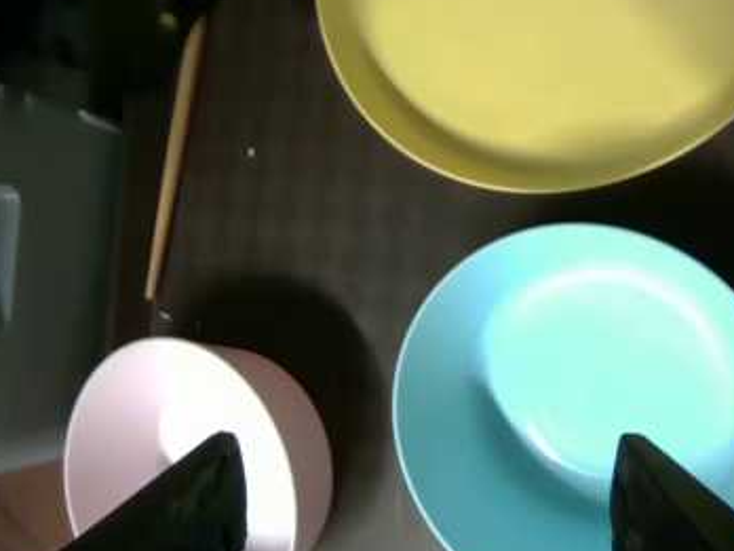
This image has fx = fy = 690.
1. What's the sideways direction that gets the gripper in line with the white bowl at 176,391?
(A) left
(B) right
A
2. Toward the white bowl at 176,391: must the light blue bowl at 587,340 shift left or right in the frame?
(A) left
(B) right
A
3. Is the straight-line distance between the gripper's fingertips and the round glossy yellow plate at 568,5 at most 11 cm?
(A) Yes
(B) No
B
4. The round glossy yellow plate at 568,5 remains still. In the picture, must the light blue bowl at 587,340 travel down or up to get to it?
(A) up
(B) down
A
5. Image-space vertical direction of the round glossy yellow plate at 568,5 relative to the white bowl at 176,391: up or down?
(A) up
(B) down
A
